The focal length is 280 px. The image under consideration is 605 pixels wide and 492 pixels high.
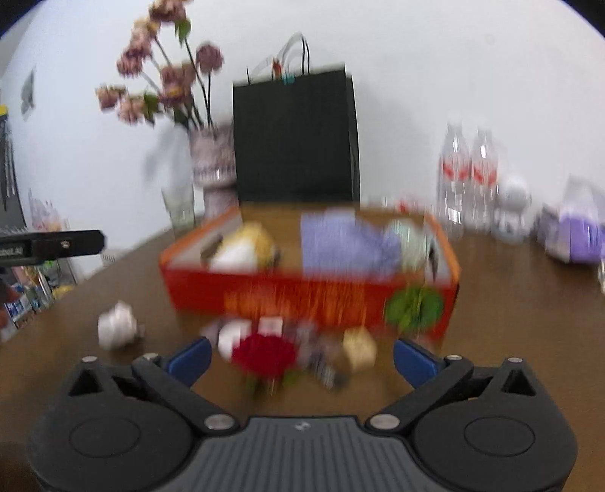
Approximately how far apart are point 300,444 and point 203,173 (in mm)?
653

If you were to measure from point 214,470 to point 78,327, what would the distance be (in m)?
0.422

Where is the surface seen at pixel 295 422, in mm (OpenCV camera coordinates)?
(-1, 33, 56)

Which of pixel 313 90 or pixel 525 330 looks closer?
pixel 525 330

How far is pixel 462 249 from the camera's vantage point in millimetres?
445

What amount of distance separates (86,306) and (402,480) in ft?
1.648

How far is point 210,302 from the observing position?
32.0 cm

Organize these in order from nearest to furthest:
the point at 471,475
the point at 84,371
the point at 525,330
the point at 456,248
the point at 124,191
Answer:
1. the point at 471,475
2. the point at 84,371
3. the point at 525,330
4. the point at 456,248
5. the point at 124,191

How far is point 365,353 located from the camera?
0.244 m

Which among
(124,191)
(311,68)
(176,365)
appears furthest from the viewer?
(124,191)

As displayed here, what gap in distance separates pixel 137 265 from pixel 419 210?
0.526m

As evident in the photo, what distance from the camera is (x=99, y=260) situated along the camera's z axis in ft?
3.853

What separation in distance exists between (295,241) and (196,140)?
34.3 centimetres

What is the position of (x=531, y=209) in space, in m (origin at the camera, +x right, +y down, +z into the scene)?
(0.536, -0.150, 0.483)

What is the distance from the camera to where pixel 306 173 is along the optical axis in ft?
1.750

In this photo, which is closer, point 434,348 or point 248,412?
point 248,412

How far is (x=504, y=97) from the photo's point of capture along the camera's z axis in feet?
1.302

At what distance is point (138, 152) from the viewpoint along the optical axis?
796 mm

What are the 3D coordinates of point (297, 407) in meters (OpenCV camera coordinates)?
(-0.003, 0.108, 0.210)

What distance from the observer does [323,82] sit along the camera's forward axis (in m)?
0.440

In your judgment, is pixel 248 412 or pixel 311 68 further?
pixel 311 68

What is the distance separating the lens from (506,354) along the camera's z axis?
226mm

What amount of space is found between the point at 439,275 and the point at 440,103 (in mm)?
424
